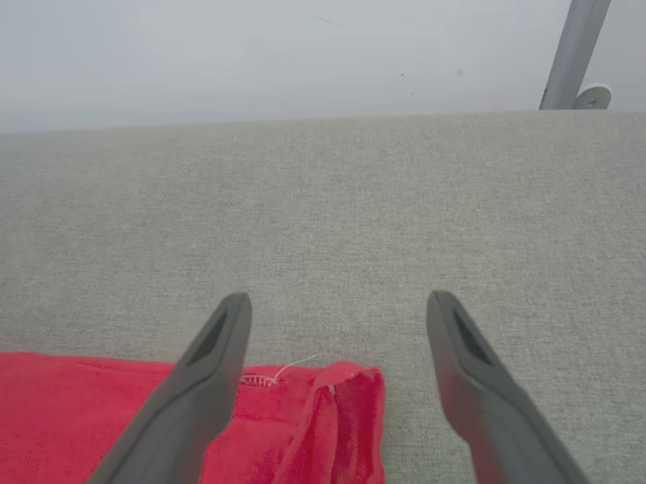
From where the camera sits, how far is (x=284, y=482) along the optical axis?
0.17 m

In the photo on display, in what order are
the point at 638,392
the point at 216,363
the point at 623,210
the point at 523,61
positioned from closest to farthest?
1. the point at 216,363
2. the point at 638,392
3. the point at 623,210
4. the point at 523,61

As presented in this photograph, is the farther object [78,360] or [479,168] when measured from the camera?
[479,168]

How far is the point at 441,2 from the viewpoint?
1.483 ft

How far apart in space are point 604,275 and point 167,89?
499 mm

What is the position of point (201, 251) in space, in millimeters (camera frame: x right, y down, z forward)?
(-76, 6, 275)

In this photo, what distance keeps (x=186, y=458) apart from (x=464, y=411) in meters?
0.05

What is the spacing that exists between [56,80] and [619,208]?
1.963 ft

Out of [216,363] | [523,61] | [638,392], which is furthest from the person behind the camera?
[523,61]

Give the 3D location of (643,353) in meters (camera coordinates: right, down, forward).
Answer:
(0.161, 0.056, 0.214)

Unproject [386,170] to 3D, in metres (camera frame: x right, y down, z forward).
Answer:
(0.047, -0.053, 0.320)

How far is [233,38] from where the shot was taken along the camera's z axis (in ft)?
1.58

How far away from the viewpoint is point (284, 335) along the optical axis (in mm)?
232

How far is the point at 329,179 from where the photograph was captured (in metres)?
0.32

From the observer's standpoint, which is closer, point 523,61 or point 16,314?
point 16,314

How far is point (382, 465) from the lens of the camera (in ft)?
0.62

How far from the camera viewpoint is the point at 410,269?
254 mm

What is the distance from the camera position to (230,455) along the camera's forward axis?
19.1 cm

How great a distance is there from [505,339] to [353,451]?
0.10 meters

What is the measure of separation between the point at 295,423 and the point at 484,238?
0.511 feet

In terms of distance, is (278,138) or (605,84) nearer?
(278,138)

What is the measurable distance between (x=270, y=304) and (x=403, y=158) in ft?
0.52

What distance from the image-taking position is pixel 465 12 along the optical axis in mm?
459
